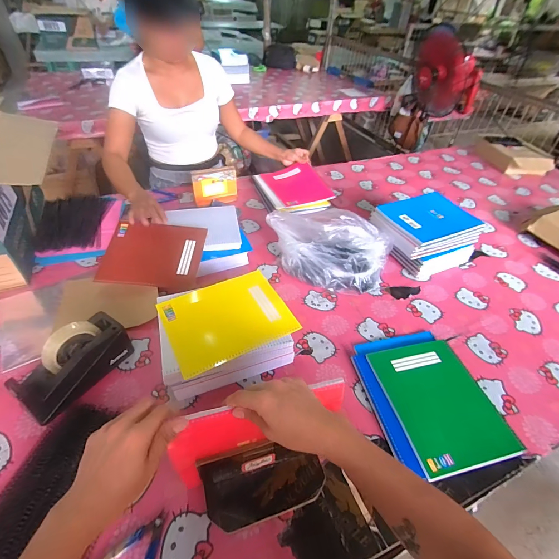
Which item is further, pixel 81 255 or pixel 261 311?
pixel 81 255

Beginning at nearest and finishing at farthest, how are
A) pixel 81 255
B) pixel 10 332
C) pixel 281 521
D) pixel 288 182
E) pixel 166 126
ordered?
pixel 281 521 → pixel 10 332 → pixel 81 255 → pixel 166 126 → pixel 288 182

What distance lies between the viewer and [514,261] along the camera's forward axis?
1011 mm

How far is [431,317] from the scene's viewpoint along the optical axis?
827 millimetres

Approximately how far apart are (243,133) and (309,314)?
35.90 inches

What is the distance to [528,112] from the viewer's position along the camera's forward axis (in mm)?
1715

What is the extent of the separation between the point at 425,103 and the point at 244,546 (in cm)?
257.5

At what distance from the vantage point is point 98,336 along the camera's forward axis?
2.059ft

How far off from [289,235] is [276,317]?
31.6 cm

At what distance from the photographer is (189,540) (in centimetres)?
47.9

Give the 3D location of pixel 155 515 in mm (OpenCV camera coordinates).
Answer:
(-195, 370, 498)

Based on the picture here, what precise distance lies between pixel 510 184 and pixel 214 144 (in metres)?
1.304

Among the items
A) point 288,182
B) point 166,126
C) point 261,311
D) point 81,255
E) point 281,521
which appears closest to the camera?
point 281,521

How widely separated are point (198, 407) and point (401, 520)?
0.408m

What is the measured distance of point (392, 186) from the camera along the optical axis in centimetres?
138.4

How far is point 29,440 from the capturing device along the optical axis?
1.884ft

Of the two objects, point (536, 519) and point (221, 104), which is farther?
point (536, 519)

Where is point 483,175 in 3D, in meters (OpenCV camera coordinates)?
(1.002, -0.512, 1.556)

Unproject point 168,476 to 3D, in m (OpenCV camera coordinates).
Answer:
(-0.186, 0.331, 0.532)

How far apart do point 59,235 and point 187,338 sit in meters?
0.654

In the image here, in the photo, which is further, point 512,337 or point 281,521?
point 512,337

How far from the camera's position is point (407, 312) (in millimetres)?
835

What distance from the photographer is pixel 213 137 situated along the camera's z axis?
1254 millimetres
